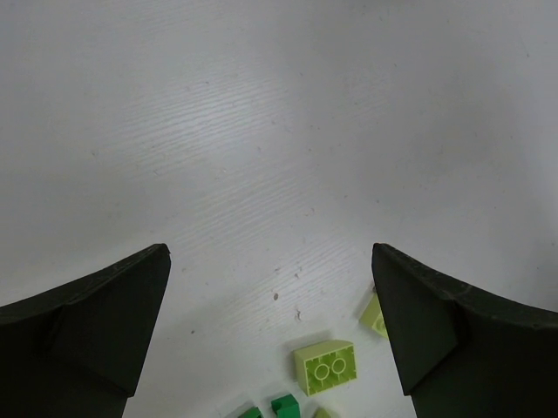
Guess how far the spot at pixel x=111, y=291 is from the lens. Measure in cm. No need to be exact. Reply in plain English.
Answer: From the lens, the spot at pixel x=111, y=291 is about 10cm away.
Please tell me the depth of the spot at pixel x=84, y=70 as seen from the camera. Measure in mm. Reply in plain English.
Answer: Relative to the camera, the spot at pixel x=84, y=70 sits at a depth of 228mm.
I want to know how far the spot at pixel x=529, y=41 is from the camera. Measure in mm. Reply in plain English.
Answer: From the lens, the spot at pixel x=529, y=41 is about 390mm away.
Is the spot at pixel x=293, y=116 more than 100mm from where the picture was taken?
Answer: yes
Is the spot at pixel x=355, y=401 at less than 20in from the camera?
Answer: yes
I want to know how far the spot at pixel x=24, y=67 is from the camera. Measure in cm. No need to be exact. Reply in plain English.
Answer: From the lens, the spot at pixel x=24, y=67 is about 22cm away.
